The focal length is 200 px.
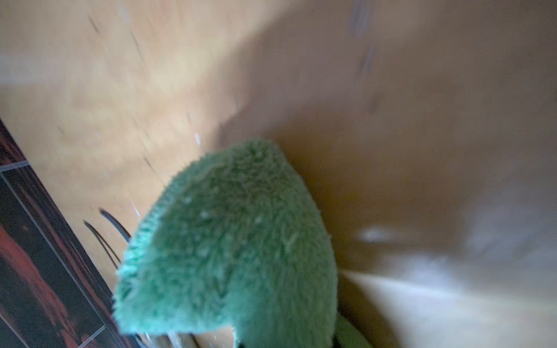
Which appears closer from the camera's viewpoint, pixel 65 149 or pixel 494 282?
pixel 494 282

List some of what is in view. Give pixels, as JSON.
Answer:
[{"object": "rag", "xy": [235, 241]}]

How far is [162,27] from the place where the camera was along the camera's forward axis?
0.099 meters

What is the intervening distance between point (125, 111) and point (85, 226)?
38.5 cm

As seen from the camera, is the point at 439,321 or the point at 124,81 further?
the point at 124,81

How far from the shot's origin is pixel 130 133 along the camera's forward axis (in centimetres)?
15.6

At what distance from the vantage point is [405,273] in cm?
7.9

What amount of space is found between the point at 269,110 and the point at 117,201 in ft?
0.806

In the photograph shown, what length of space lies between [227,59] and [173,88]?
0.150 feet

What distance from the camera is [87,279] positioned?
0.551 metres

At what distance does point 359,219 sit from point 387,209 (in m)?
0.012

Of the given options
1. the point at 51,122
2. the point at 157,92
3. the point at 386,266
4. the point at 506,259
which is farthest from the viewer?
the point at 51,122

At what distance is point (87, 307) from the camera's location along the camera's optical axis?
54.8cm

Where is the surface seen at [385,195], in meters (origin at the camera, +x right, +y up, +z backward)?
(0.039, -0.008, -0.072)

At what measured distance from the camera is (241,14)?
0.247 ft

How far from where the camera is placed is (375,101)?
0.063 m

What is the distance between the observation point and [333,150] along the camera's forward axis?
0.076 meters

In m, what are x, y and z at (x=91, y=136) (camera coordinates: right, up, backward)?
(-0.196, 0.034, -0.201)
